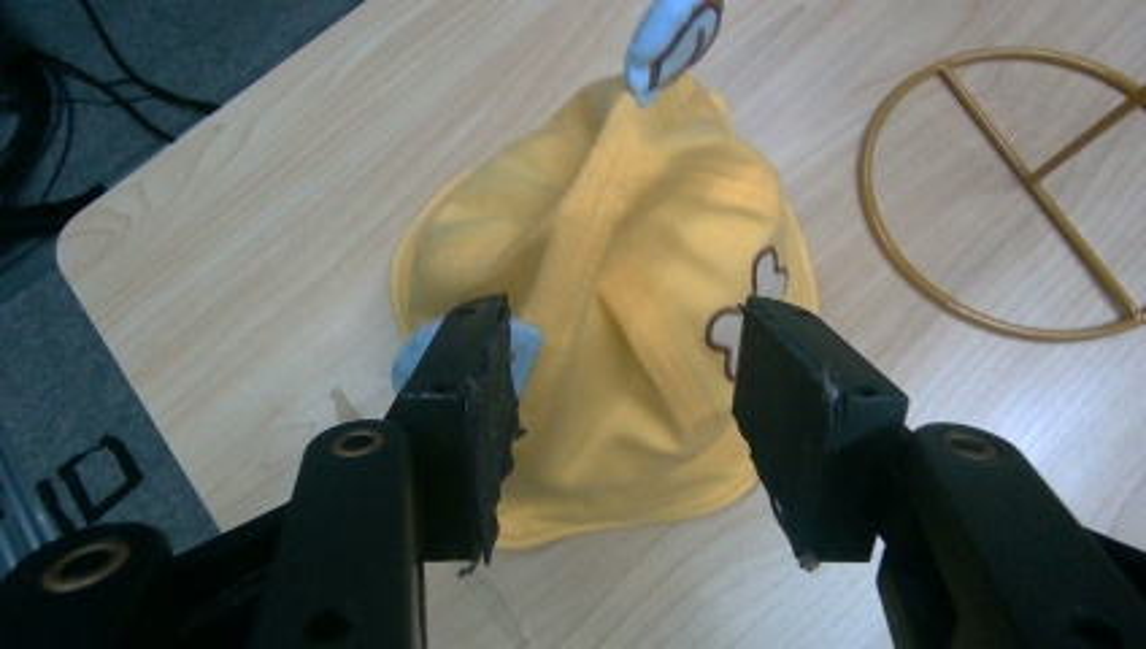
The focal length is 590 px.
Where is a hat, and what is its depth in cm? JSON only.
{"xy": [636, 271], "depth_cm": 18.6}
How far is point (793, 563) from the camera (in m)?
0.25
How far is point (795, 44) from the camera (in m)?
0.33
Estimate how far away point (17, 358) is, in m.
1.02
